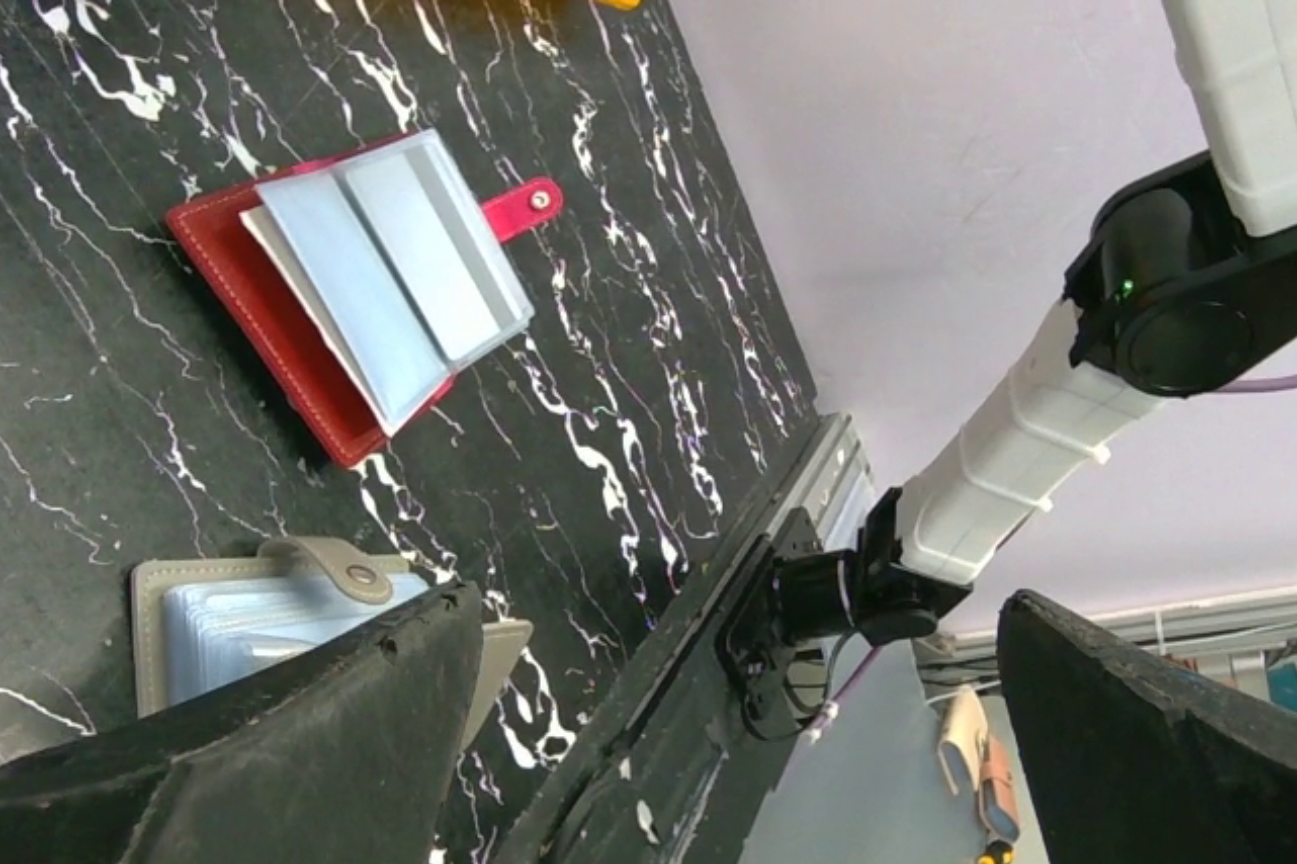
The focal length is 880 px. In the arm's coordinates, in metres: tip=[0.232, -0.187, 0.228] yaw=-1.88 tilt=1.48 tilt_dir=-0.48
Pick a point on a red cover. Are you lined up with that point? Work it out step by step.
Red cover: at (237, 268)
Where the gripper would land, going straight down: (47, 733)
Offset right in the picture ≈ -0.004 m
Offset up in the picture ≈ 0.157 m
Picture right, in the arm's axes = (cos(yaw), sin(yaw)) = (cos(-1.88), sin(-1.88)) = (-0.304, -0.953)
Picture up, in the arm's axes = (-sin(yaw), cos(yaw)) = (0.953, -0.304)
Move = offset right × picture right + offset up × picture up = -0.004 × (-0.304, -0.953) + 0.157 × (0.953, -0.304) = (0.151, -0.044) m
Goal = tip + move = (0.232, -0.187) + (0.151, -0.044) = (0.383, -0.231) m
Distance to move = √(0.151² + (-0.044)²) = 0.157 m
Lined up (within 0.02 m)? 0.157 ≥ 0.02, so no
